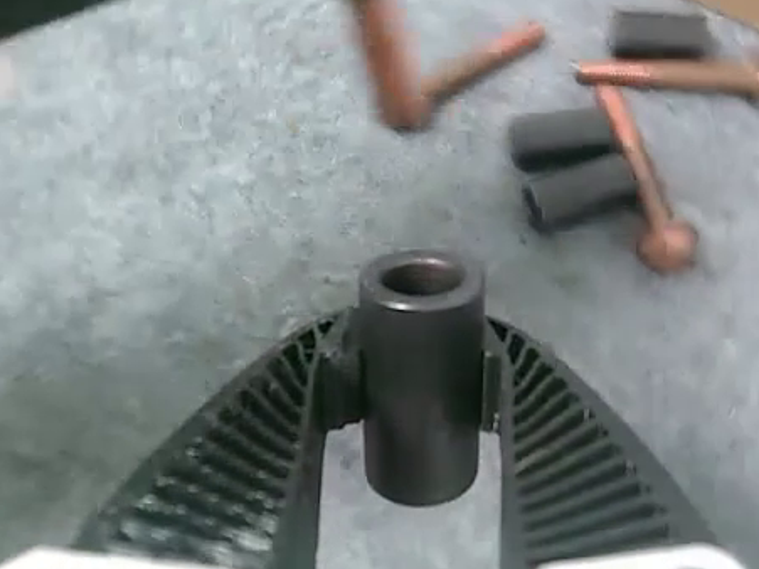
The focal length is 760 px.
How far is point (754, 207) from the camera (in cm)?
26.2
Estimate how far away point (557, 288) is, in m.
0.247
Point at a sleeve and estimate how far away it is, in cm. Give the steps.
Position in the image: (419, 418)
Edges: (410, 504), (419, 251)
Span in the image = √((419 - 410)² + (504 - 251)²) = 253 px
Real span ≈ 4.2 cm
Distance = focal length · real span / span in the image = 760 · 4.2 / 253 = 12.6 cm
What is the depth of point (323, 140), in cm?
27.6
